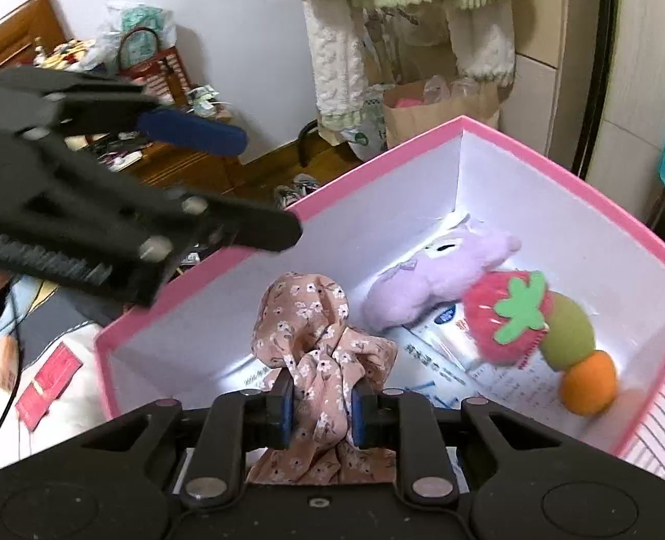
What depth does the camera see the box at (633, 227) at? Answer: 17.4 centimetres
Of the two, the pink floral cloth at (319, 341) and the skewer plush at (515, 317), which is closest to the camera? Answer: The pink floral cloth
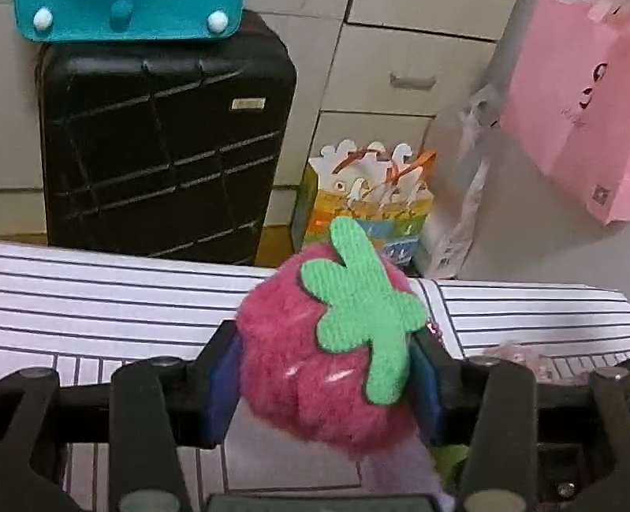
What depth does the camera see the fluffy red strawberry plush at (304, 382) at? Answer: 13.3 centimetres
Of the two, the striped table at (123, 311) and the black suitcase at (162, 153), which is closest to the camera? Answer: The striped table
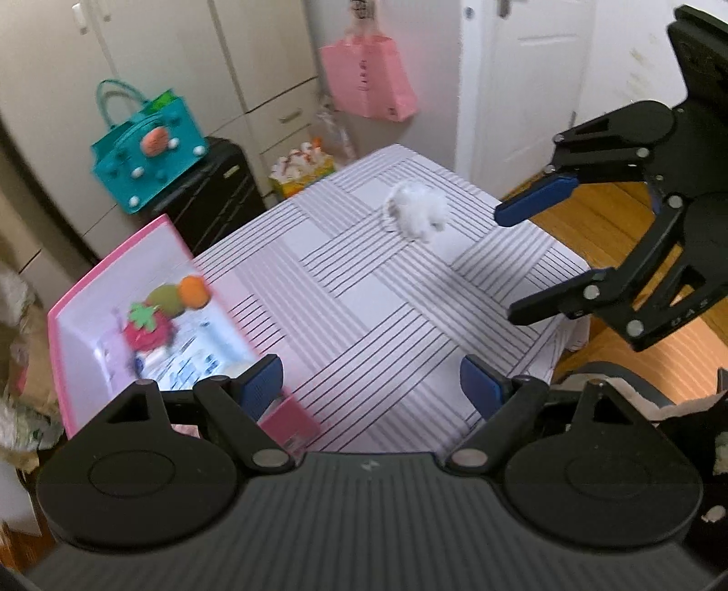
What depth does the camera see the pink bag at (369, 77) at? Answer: 90.3 centimetres
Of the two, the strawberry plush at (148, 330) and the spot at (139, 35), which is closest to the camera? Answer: The strawberry plush at (148, 330)
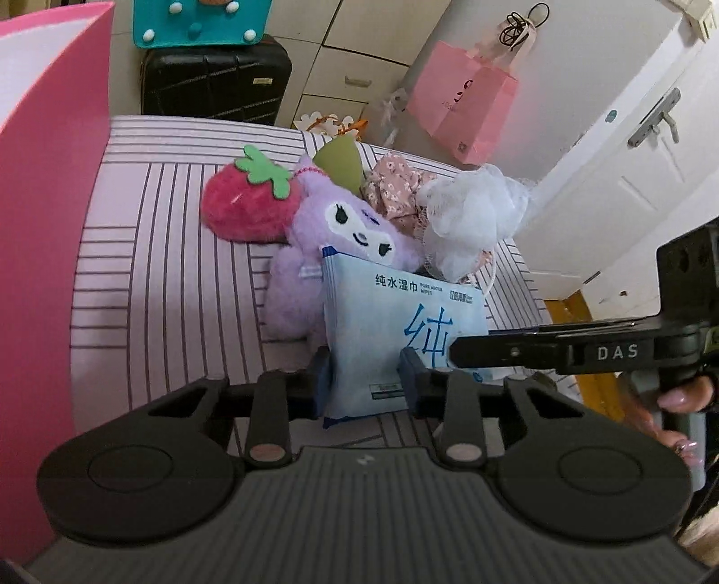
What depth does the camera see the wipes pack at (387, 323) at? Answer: 15.9 centimetres
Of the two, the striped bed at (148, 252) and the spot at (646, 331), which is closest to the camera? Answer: The spot at (646, 331)
